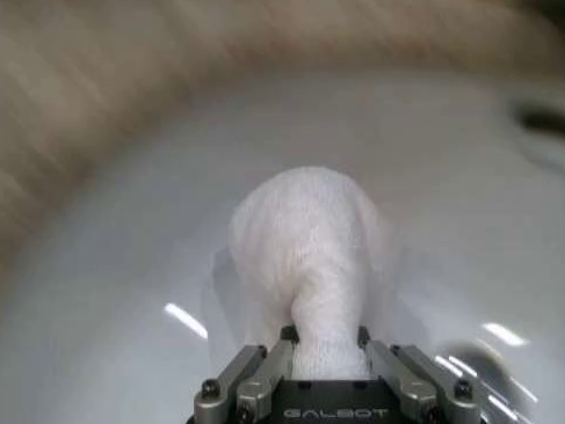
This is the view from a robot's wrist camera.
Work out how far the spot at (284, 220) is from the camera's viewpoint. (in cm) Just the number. 19.4
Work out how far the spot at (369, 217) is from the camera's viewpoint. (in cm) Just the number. 21.2
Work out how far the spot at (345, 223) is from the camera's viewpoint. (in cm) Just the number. 19.5
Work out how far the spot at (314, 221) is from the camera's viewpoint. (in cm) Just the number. 19.1
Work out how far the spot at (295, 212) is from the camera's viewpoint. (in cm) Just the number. 19.4
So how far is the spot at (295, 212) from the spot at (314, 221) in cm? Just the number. 1.1
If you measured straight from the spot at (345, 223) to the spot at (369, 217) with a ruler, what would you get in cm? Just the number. 2.4
